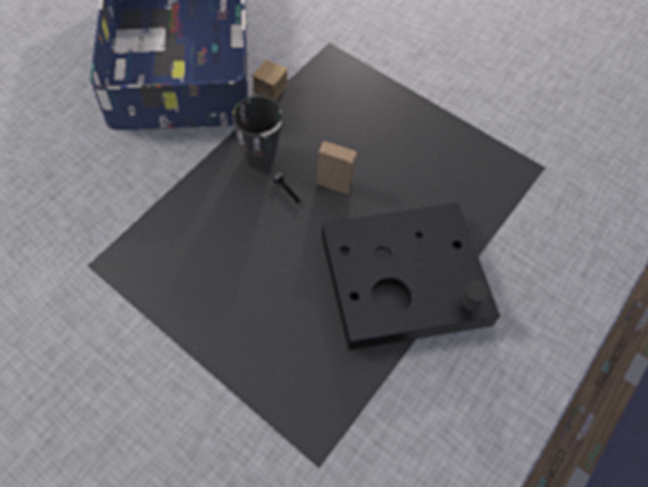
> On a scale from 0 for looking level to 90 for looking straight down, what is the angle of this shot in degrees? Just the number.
62
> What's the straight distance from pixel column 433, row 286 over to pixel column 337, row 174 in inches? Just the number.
5.7
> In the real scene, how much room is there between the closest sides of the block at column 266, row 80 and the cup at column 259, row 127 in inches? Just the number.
2.3
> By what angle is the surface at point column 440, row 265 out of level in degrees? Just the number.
0
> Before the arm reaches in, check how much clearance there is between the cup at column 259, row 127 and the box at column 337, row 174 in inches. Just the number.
1.7
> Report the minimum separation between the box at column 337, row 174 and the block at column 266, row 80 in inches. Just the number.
4.3
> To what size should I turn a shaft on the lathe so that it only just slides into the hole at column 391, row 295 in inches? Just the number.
1.4
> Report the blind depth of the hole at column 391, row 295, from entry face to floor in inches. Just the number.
0.7
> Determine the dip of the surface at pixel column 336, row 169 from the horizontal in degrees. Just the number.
90
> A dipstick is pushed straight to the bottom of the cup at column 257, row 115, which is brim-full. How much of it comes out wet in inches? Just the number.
2.7
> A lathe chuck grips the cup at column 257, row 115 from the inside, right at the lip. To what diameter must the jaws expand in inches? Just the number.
1.9
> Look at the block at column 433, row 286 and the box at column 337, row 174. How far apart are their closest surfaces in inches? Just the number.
1.7
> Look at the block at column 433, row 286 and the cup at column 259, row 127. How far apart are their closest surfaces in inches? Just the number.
3.7
